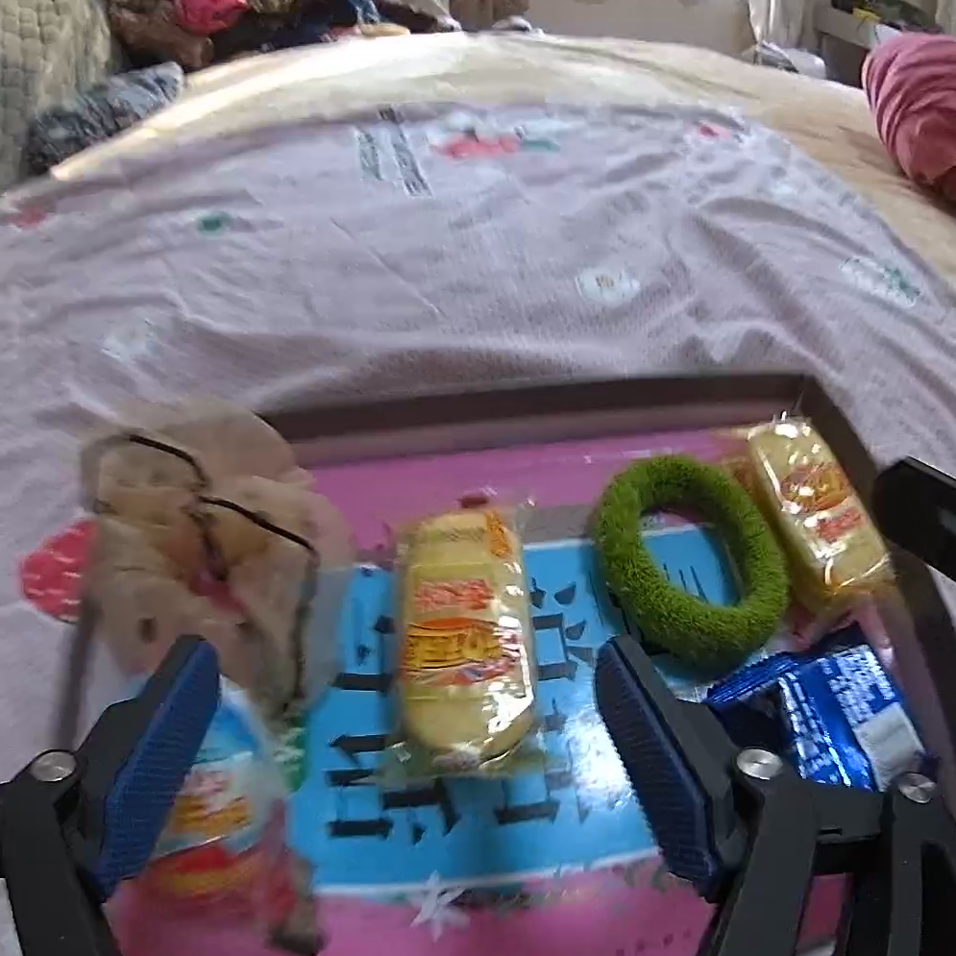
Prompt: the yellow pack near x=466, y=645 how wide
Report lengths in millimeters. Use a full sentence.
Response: To fit around the yellow pack near x=466, y=645, the fingers should spread 40 millimetres.

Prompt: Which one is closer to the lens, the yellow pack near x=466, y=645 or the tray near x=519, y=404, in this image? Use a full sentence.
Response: Out of the yellow pack near x=466, y=645 and the tray near x=519, y=404, closest to the camera is the yellow pack.

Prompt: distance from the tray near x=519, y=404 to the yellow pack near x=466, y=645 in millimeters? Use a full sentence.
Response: The tray near x=519, y=404 and the yellow pack near x=466, y=645 sit about 109 millimetres from each other.

